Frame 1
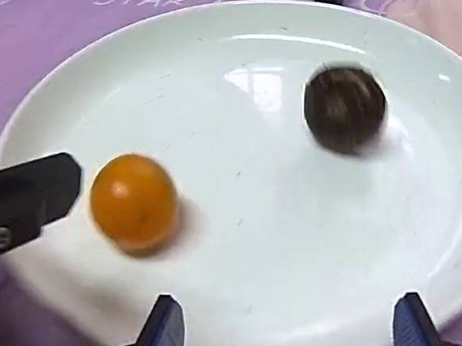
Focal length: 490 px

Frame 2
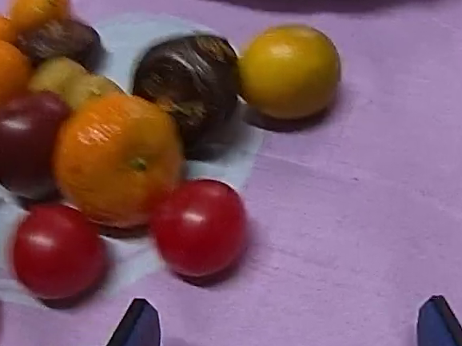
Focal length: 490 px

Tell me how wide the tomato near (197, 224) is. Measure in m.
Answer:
0.030m
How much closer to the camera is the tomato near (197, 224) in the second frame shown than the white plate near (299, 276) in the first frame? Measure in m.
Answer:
0.053m
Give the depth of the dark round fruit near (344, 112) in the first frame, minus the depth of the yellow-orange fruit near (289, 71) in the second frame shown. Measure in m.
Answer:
0.051m
